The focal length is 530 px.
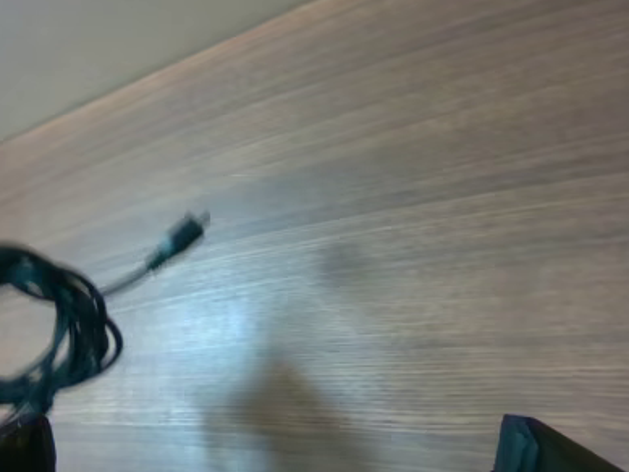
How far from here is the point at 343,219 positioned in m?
0.398

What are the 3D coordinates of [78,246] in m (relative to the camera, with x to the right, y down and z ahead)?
(-0.257, 0.011, 0.553)

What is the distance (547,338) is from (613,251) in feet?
0.200

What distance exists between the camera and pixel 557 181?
331 mm

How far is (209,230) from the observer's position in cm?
46.4

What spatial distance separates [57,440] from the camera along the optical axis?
1.541 feet

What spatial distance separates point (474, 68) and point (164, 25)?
1.041 ft

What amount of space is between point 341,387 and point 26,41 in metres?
0.496

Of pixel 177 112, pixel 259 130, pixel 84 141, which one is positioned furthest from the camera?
pixel 84 141

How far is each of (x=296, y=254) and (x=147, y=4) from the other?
29.8 cm

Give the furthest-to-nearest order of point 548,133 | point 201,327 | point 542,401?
point 201,327, point 548,133, point 542,401

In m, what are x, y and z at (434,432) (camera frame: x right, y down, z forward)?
(0.071, 0.118, 0.314)

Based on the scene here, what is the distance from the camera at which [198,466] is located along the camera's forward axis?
15.20 inches

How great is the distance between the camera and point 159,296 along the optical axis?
46.7 cm

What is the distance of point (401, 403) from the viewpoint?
33.0cm

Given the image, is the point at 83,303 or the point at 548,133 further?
the point at 548,133

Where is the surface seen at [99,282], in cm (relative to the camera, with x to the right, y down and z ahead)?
(-21.8, 4.7, 51.6)

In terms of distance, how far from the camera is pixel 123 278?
0.500 meters

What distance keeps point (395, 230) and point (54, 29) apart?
1.393 ft

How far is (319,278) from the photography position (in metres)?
0.391

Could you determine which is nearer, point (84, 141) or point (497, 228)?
point (497, 228)

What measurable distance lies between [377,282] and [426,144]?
10.6 centimetres

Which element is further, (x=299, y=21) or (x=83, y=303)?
(x=299, y=21)
